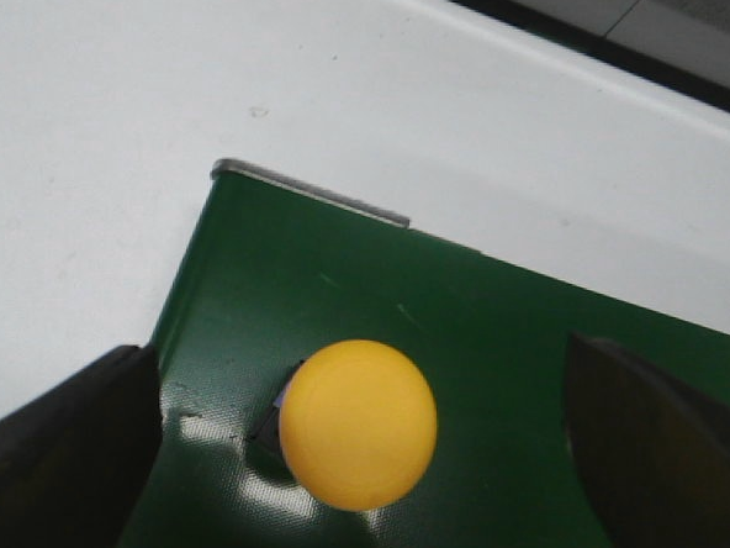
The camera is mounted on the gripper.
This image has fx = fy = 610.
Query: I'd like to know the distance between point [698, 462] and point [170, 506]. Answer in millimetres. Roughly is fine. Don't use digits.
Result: one hundred seventy millimetres
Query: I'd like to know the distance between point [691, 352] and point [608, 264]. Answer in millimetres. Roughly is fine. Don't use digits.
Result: ninety millimetres
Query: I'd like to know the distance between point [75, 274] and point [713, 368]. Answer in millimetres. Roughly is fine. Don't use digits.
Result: two hundred seventy-eight millimetres
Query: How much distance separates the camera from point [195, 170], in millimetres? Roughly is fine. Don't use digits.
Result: three hundred two millimetres
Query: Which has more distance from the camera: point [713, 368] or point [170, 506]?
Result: point [713, 368]
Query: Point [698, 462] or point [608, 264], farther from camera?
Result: point [608, 264]
